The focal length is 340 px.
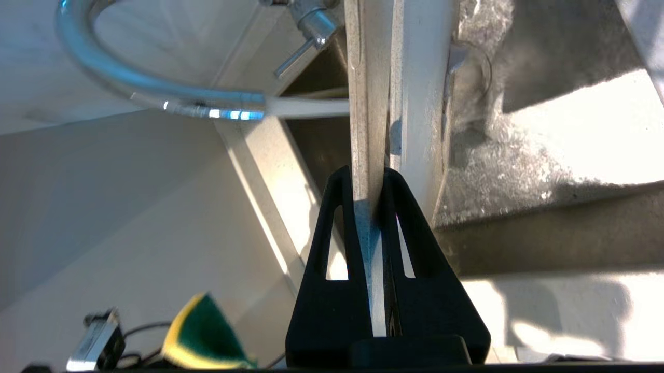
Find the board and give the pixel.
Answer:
(415, 103)

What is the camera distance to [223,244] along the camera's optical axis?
752mm

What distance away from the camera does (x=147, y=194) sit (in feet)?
2.269

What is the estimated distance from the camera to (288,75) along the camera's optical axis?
691mm

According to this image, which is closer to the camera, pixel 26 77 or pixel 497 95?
pixel 26 77

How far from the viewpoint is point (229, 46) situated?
71.6cm

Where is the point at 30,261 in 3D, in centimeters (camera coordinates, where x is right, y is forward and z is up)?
(-48.7, 54.2, -12.1)

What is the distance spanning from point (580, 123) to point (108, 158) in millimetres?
832

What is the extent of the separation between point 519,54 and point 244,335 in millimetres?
744

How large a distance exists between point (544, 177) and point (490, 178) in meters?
0.090

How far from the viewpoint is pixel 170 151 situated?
755mm

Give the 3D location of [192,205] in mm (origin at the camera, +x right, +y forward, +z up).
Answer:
(-307, 743, -41)

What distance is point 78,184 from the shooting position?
618 millimetres

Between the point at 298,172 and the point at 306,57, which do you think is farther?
the point at 298,172

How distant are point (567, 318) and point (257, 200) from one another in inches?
25.72

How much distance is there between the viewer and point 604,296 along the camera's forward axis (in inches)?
13.23

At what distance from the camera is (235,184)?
82.8cm

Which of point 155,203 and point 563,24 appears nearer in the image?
point 563,24
